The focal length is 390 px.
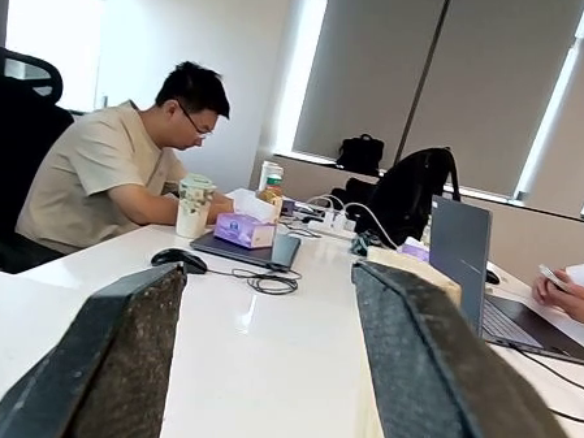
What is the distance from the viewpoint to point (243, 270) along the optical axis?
804 millimetres

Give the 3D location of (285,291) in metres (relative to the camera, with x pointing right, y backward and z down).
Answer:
(-0.013, -0.746, 0.140)

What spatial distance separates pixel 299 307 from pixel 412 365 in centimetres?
63.7

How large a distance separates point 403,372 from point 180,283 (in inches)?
2.13

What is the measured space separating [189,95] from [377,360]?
1.162 m

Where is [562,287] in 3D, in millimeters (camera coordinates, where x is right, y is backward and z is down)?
(644, -998, 168)

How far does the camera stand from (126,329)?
0.210 feet

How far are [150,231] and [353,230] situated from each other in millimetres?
738

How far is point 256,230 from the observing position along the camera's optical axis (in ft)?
3.052

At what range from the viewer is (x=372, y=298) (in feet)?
0.289

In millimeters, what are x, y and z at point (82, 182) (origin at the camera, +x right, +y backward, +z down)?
(-548, -999, -95)

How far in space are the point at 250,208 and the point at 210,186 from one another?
0.363 feet

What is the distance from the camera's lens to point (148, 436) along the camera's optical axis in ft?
0.229

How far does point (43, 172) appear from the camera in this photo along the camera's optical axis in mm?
1063

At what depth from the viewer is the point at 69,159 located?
1034 mm

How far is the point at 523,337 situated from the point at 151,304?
0.877 m

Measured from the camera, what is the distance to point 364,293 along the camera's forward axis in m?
0.094

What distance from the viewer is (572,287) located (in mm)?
982
